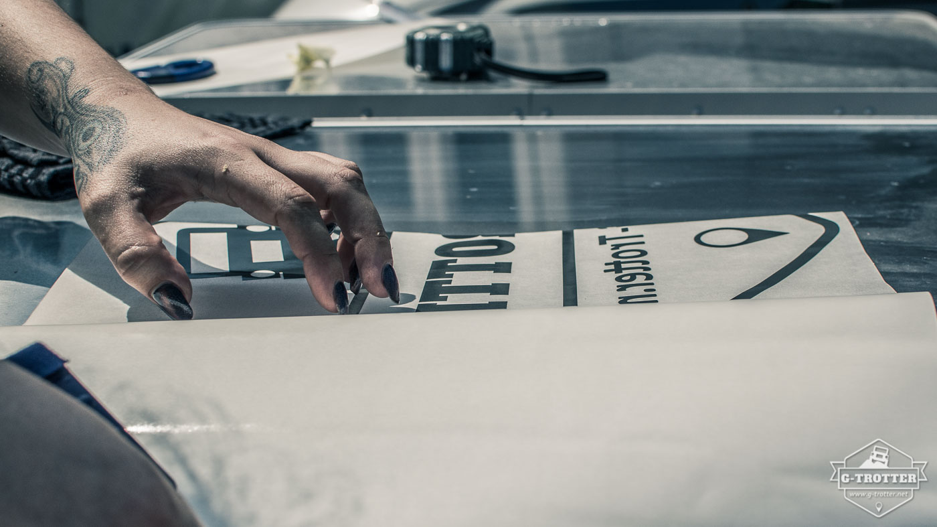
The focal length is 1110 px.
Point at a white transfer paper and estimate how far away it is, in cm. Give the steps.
Pixel: (492, 271)
Opposite edges: (39, 304), (866, 258)
Size in pixels = √((866 − 39)² + (304 − 258)²) = 828 px
Physical size ≈ 42.8 cm
Depth = focal length × physical size ÷ size in pixels = 1110 × 42.8 ÷ 828 = 57.4 cm
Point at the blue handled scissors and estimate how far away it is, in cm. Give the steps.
Pixel: (175, 71)
Opposite edges: (130, 72), (213, 67)
Size in pixels = √((213 − 130)² + (72 − 67)²) = 83 px
Physical size ≈ 7.7 cm
Depth = focal length × physical size ÷ size in pixels = 1110 × 7.7 ÷ 83 = 103.0 cm
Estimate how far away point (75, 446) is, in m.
0.351
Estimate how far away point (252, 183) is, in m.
0.538
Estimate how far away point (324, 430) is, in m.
0.416
